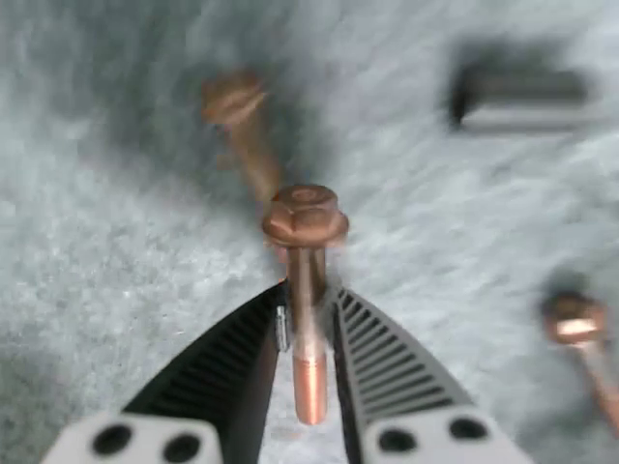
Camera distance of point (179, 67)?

4.8 in.

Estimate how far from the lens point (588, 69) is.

5.2 in.

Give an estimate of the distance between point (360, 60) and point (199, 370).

3.7 in.

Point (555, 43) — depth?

5.1 in.

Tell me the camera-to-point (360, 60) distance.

4.9 in.

